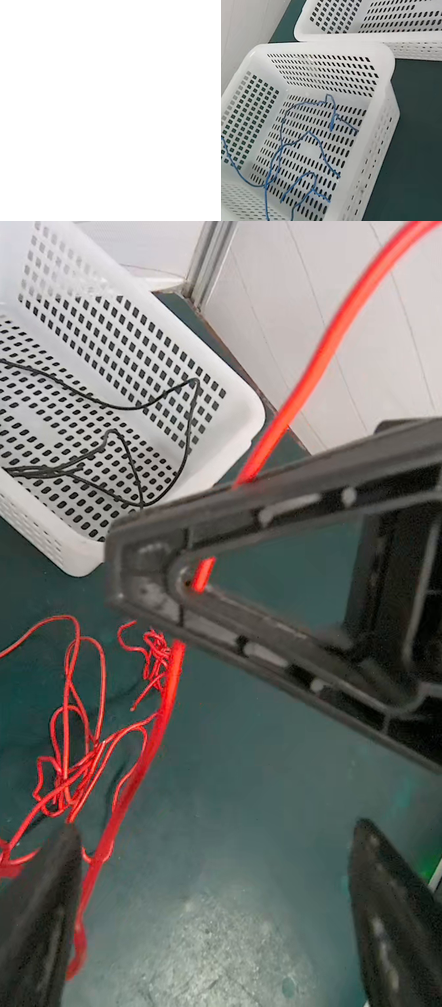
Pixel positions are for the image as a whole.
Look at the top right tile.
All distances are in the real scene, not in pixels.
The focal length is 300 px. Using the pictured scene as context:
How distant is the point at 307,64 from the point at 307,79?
0.162ft

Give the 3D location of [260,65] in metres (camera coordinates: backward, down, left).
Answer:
(-0.585, -0.085, 0.141)

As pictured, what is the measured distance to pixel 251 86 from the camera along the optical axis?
0.587m

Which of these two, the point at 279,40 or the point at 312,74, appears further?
the point at 279,40

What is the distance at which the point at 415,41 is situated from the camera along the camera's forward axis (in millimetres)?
342

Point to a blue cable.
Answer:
(284, 146)

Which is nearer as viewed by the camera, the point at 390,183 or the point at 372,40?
the point at 372,40

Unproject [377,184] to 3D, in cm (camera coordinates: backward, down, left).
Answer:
(-41.4, 8.7, -5.8)

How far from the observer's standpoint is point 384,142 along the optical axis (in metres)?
0.401

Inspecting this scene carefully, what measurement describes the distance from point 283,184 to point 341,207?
8.83 inches

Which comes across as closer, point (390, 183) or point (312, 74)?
point (390, 183)

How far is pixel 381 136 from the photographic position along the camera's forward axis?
38.8 centimetres

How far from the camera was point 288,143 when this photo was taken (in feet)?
1.789

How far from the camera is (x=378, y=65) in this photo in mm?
388

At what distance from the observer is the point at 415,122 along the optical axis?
420 millimetres

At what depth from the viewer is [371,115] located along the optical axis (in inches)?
13.04

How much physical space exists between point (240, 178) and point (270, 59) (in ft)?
0.714

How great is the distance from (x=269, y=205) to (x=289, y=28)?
1.400ft
